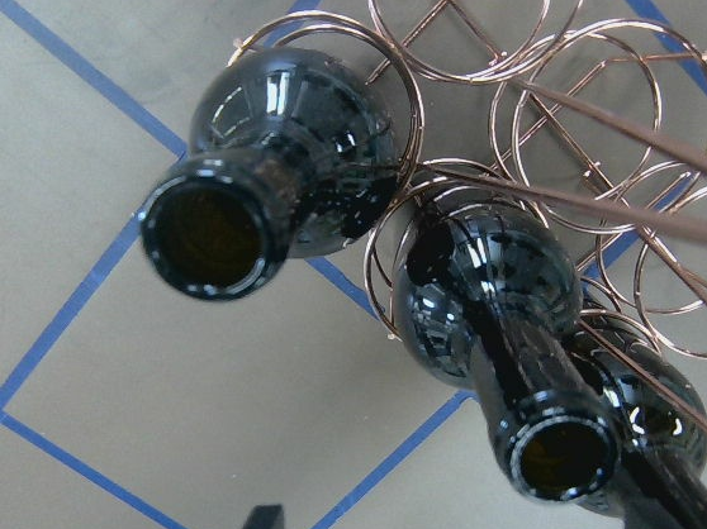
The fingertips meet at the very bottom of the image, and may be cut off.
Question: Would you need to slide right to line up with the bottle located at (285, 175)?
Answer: no

